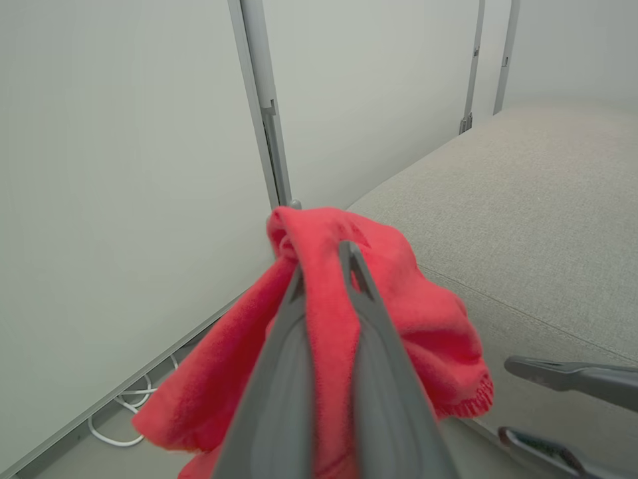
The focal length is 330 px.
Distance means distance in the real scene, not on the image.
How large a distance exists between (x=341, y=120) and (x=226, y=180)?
0.377 m

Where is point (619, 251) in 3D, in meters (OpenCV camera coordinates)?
(0.397, 0.016, 0.393)

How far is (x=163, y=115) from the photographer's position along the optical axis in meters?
0.562

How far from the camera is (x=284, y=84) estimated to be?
2.340 feet

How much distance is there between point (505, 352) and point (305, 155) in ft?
2.076

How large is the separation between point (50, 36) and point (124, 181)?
21.8 cm

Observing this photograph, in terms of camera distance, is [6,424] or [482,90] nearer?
[6,424]

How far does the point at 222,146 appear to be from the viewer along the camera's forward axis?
0.661 meters

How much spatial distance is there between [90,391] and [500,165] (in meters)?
0.901

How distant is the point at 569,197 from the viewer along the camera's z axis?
19.42 inches

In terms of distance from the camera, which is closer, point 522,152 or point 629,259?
point 629,259

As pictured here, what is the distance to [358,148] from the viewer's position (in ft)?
3.227

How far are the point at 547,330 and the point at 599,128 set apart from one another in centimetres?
68.0

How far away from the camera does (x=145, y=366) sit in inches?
27.58

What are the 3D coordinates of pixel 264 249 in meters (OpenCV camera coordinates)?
(-0.137, 0.026, 0.845)

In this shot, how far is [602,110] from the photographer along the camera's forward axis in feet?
2.915

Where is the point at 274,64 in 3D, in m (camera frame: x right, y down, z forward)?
(-0.094, -0.370, 0.677)

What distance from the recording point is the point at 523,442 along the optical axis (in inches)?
5.23

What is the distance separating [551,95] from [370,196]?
3.400 ft

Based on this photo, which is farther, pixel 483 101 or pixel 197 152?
pixel 483 101

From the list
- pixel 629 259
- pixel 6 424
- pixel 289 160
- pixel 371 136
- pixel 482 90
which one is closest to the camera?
pixel 629 259

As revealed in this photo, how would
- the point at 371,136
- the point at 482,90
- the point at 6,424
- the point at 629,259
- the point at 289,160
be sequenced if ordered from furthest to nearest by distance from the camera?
1. the point at 482,90
2. the point at 371,136
3. the point at 289,160
4. the point at 6,424
5. the point at 629,259

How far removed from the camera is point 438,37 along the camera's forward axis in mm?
1075
